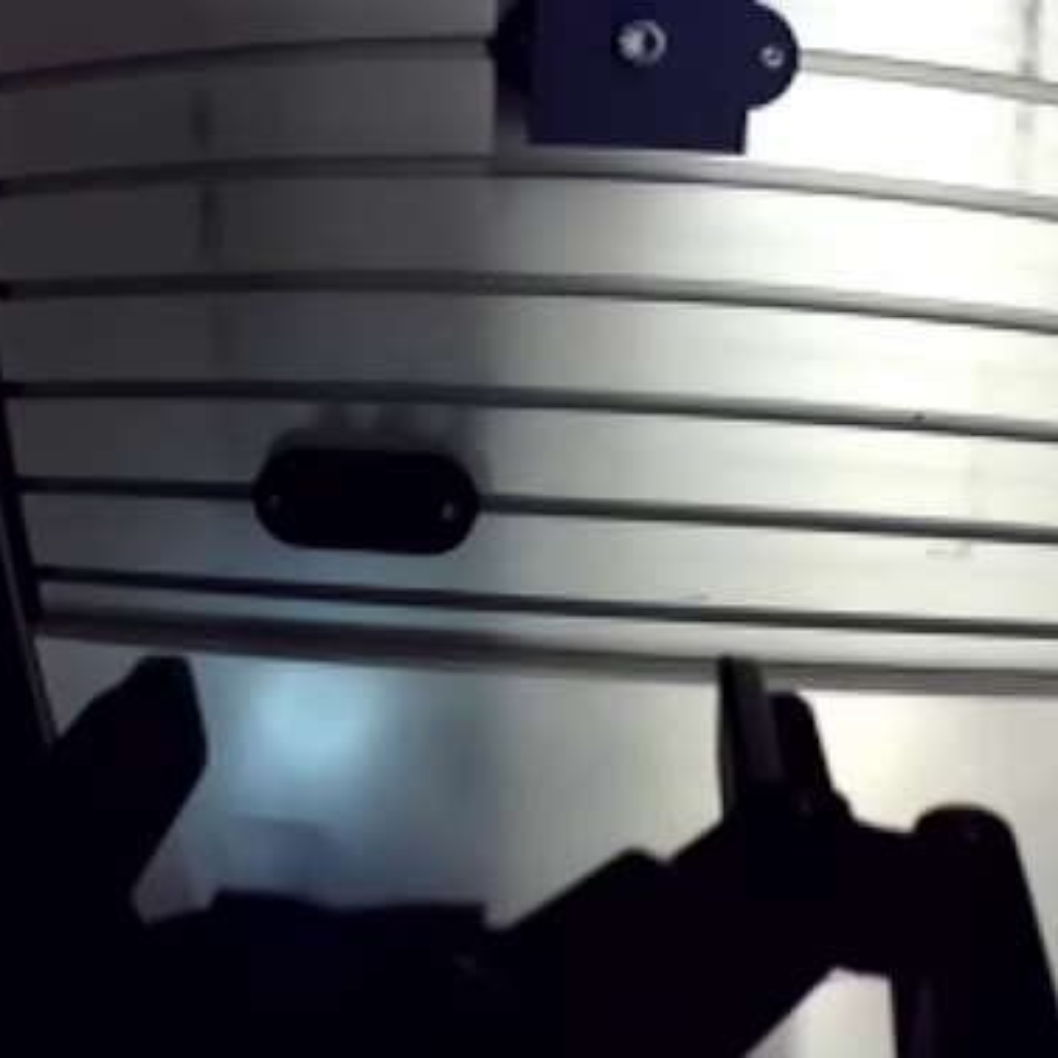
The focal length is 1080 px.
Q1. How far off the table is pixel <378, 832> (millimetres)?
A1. 0

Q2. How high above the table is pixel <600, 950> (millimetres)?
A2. 374

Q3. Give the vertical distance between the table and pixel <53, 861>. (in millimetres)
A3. 365

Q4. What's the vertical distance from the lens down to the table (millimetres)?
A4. 445

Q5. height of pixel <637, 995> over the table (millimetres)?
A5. 378

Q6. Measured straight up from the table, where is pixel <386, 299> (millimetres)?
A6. 0

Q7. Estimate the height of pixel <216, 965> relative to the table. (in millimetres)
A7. 378

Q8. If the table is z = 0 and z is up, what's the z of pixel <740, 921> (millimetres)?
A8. 366

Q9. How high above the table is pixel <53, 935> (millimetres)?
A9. 377

